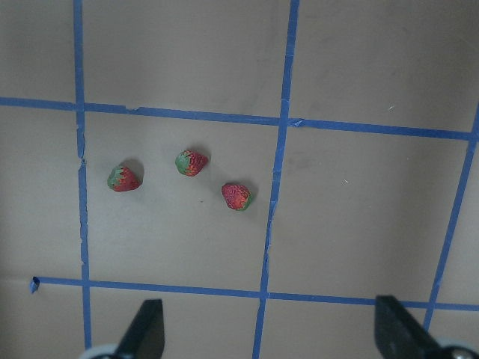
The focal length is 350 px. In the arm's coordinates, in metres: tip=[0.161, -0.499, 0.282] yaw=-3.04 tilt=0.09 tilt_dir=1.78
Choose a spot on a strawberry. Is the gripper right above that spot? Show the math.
Strawberry: pixel (238, 197)
Spot straight below the gripper: (250, 183)
Gap right in the image ≈ -0.015 m
Gap up in the image ≈ -0.012 m
Image right, in the arm's axes = (cos(yaw), sin(yaw)) = (cos(-3.04), sin(-3.04)) = (-0.995, -0.101)
Image up, in the arm's axes = (-sin(yaw), cos(yaw)) = (0.101, -0.995)
Move = gap right × image right + gap up × image up = -0.015 × (-0.995, -0.101) + (-0.012) × (0.101, -0.995) = (0.014, 0.013) m
Target = tip + move = (0.161, -0.499) + (0.014, 0.013) = (0.175, -0.486) m
Length of the move = √(0.014² + 0.013²) = 0.019 m
Lined up (within 0.02 m)? 0.019 < 0.02, so yes
